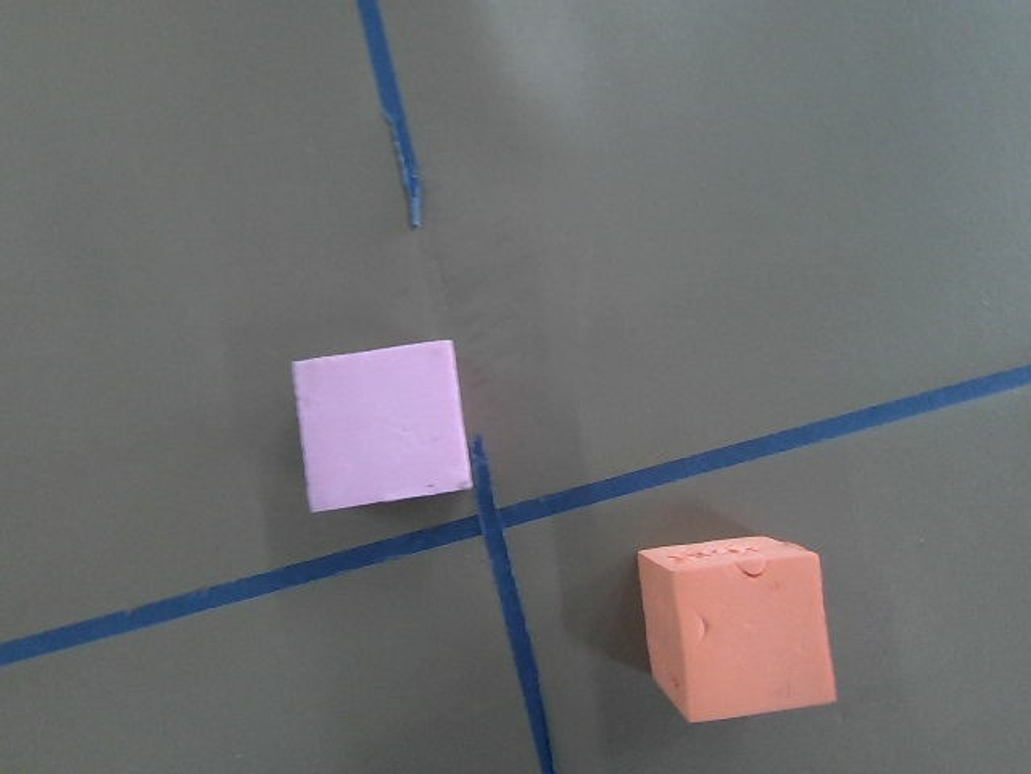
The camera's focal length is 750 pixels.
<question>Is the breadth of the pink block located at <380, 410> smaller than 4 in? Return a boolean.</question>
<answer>True</answer>
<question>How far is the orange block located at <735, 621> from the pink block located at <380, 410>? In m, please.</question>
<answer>About 0.163 m apart.</answer>
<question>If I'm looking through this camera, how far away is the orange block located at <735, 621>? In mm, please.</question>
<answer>Maybe 295 mm.</answer>
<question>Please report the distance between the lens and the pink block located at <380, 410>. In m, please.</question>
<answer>0.295 m.</answer>
